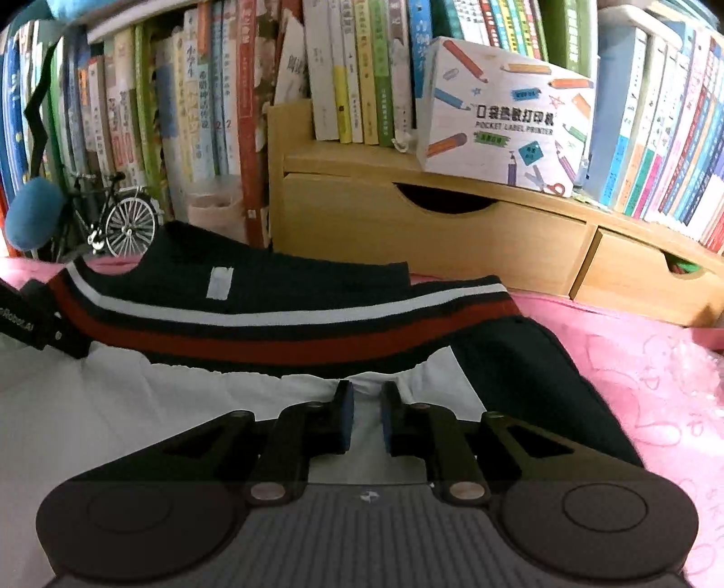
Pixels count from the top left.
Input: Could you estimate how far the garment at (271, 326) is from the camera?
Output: It's roughly 16.8 cm from the lens.
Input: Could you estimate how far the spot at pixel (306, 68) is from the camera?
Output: It's roughly 22.5 cm from the lens.
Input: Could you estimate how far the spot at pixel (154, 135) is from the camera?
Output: It's roughly 23.3 cm from the lens.
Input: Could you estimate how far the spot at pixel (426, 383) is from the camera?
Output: It's roughly 13.1 cm from the lens.
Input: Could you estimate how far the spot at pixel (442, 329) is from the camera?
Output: It's roughly 16.3 cm from the lens.
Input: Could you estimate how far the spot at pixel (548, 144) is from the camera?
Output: It's roughly 18.2 cm from the lens.
